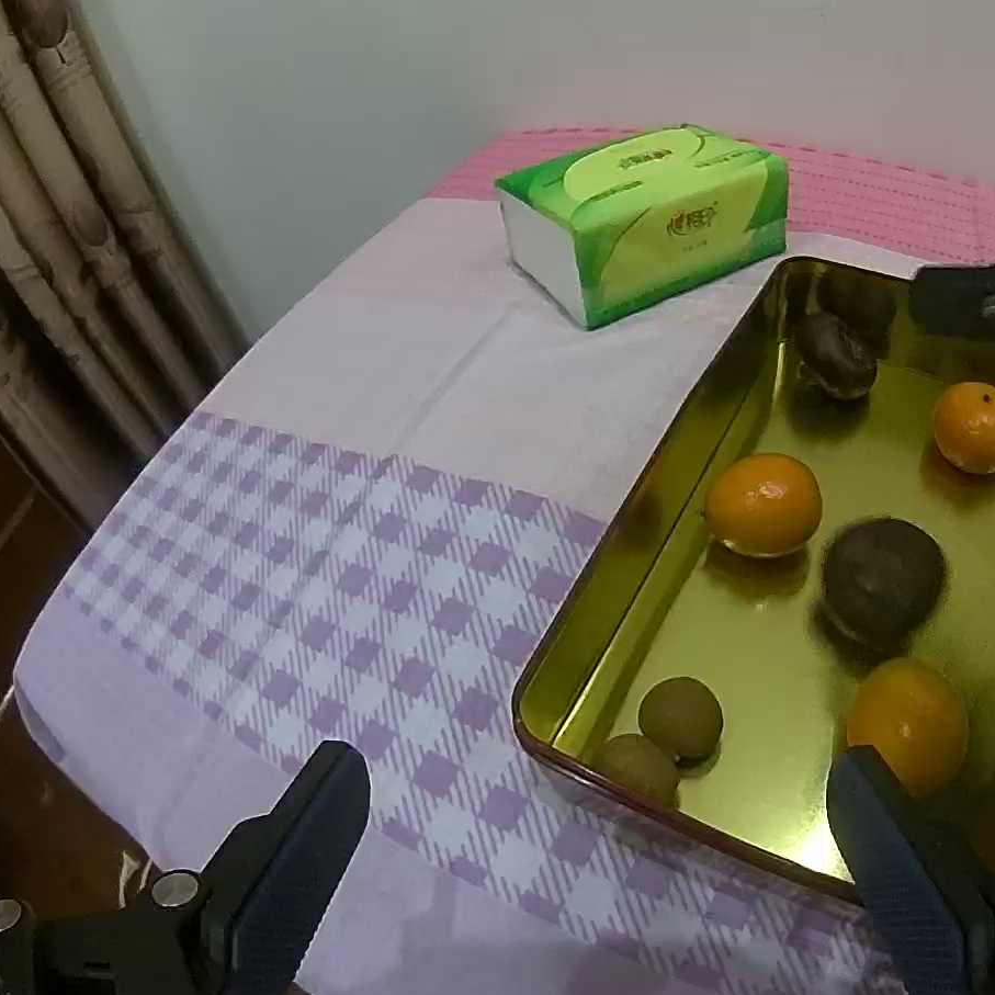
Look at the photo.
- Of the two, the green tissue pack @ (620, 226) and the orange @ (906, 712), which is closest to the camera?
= orange
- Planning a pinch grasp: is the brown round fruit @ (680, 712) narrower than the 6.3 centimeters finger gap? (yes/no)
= Yes
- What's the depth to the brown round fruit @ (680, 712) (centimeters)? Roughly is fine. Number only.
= 19
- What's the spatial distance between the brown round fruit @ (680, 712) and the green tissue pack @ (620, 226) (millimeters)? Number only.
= 226
